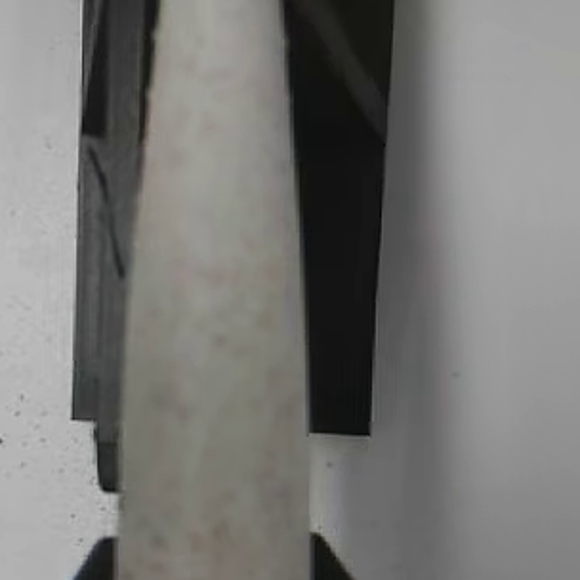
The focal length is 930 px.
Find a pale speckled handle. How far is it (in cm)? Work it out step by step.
Position in the image: (214, 523)
Edge pixels: (126, 373), (304, 373)
Span in pixels = 304 - 126 = 178 px
True span ≈ 1.7 cm
Distance from the camera = focal length * true span / span in pixels = 930 * 1.7 / 178 = 8.9 cm
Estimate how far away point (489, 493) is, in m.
0.25
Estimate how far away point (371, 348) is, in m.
0.24
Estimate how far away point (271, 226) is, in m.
0.09
